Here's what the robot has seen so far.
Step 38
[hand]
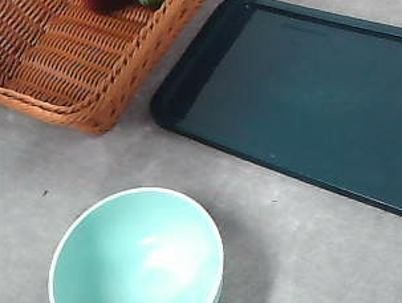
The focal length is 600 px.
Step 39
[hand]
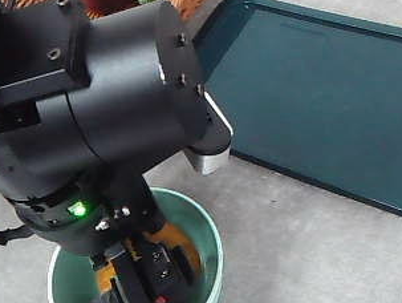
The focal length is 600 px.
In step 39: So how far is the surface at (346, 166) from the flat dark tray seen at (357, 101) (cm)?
6.2

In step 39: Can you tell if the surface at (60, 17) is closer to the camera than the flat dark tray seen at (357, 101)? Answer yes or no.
yes

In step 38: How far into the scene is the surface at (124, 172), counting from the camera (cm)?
50.5

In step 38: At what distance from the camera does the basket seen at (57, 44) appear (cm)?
60.2

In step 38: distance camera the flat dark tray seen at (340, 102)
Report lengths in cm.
48.8

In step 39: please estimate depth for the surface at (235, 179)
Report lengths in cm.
47.3

